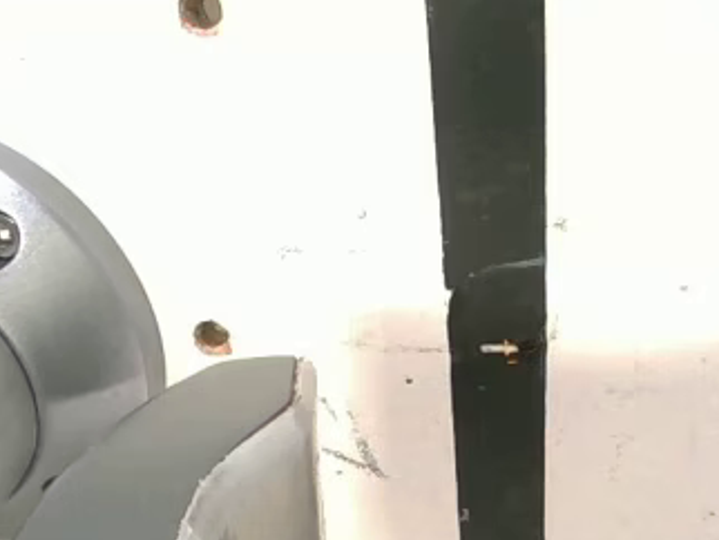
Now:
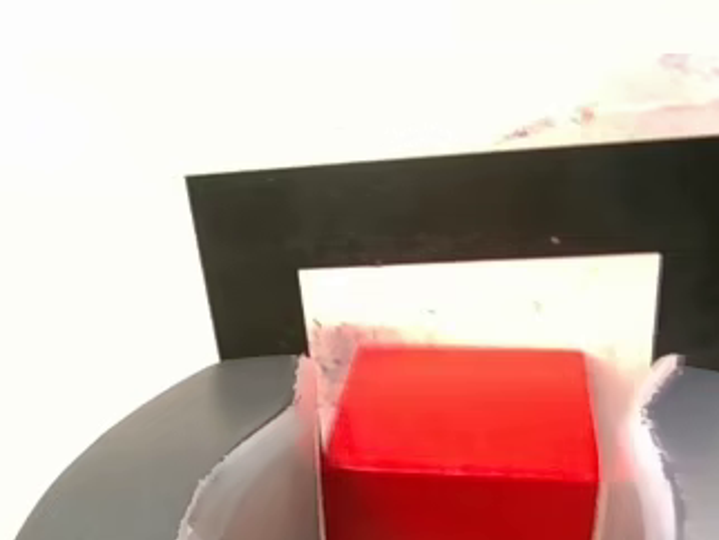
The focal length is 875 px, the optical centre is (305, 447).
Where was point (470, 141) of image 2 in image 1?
out of view
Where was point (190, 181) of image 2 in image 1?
out of view
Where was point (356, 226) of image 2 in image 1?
out of view
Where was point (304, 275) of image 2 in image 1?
out of view
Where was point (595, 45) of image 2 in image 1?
out of view
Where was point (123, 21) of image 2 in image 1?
out of view
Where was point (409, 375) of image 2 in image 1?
out of view
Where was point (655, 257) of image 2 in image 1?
out of view
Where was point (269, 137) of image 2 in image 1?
out of view
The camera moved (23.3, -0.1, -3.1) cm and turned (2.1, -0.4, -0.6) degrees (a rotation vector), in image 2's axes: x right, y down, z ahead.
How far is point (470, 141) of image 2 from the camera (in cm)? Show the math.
Match in image 1: out of view, so can't triangulate
Estimated depth: about 13.9 cm
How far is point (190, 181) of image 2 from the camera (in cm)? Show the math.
Match in image 1: out of view, so can't triangulate
Estimated depth: about 15.2 cm
